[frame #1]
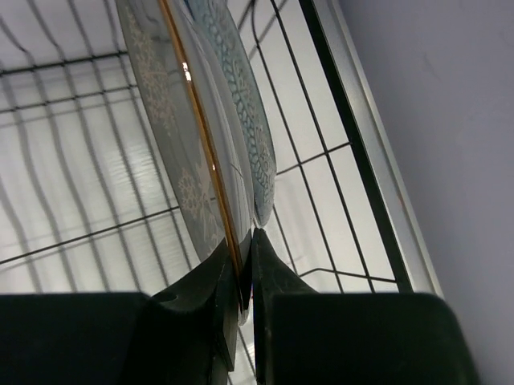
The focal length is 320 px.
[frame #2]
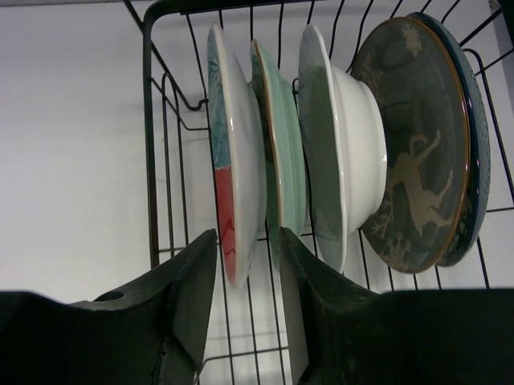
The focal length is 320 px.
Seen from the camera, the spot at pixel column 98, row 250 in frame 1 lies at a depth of 0.315 m.
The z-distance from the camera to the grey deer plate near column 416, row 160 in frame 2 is 0.253 m.
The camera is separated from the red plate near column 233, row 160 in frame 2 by 0.168 m.
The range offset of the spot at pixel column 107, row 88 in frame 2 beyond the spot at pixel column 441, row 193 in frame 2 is 0.168 m.
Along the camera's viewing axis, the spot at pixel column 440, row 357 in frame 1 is 0.029 m out.
